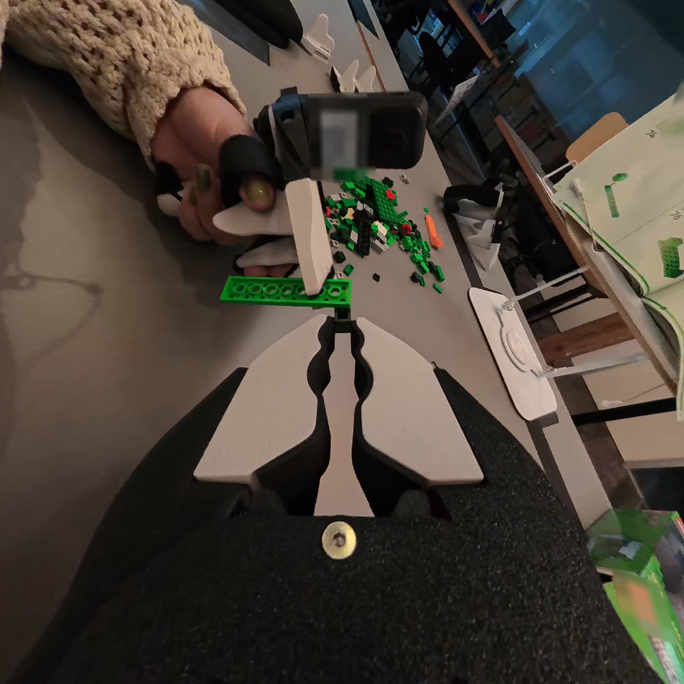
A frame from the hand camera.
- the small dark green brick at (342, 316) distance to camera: 14.2 centimetres.
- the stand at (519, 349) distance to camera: 48.4 centimetres.
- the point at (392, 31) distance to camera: 306.9 centimetres.
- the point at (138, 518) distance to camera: 5.6 centimetres.
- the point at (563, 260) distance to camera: 154.6 centimetres.
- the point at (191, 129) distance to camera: 17.2 centimetres.
